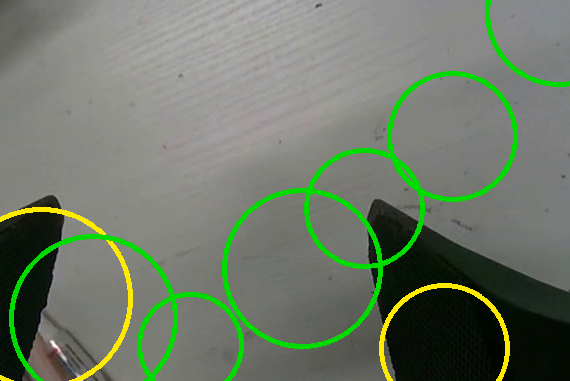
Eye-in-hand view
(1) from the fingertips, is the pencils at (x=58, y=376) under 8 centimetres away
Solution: no
